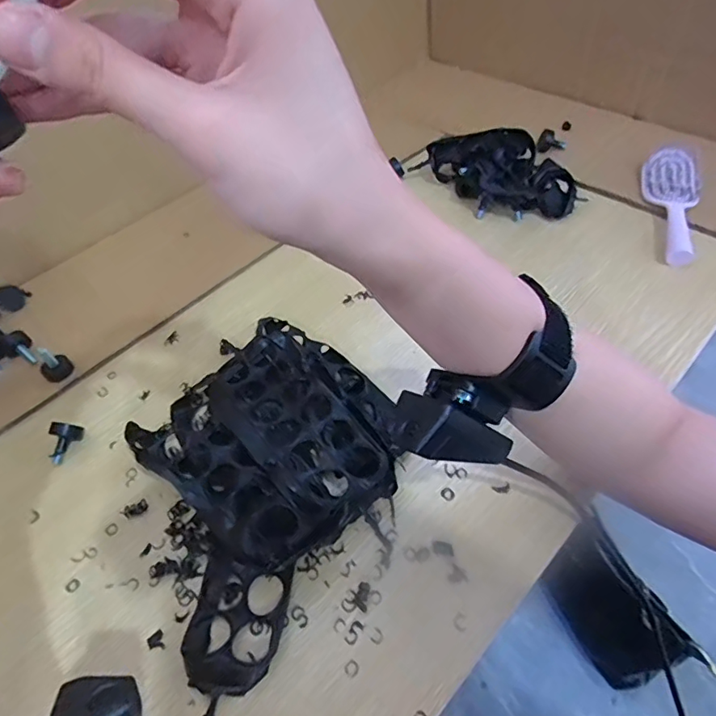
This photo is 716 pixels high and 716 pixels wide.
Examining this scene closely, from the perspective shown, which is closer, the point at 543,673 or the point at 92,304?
the point at 92,304

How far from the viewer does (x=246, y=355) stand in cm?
44.7

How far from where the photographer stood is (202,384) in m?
0.446

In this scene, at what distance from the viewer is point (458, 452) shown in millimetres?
268

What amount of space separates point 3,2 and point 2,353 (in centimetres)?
44.2

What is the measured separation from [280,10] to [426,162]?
512mm

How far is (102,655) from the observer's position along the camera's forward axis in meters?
0.320

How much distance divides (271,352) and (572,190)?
383 mm

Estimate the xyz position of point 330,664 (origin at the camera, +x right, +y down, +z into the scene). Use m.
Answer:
(-0.016, 0.185, 0.310)

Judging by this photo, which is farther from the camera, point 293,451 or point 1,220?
point 1,220

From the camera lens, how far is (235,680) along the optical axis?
305mm

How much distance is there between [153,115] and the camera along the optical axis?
14.8 centimetres

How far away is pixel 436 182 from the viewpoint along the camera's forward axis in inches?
24.77

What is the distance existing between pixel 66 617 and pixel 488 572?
280 millimetres

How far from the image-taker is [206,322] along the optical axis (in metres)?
0.511

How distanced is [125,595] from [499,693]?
81.2 cm

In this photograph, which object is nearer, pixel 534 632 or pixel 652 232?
pixel 652 232

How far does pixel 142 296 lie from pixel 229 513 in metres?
0.269

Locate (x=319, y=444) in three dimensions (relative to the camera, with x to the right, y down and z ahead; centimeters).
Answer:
(-2.8, 6.2, 36.8)

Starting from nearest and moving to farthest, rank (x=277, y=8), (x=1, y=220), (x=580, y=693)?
1. (x=277, y=8)
2. (x=1, y=220)
3. (x=580, y=693)

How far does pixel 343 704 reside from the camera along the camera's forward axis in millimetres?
296

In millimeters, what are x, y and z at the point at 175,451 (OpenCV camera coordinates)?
(-147, 75, 413)

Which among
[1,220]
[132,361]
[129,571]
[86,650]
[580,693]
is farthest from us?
[580,693]
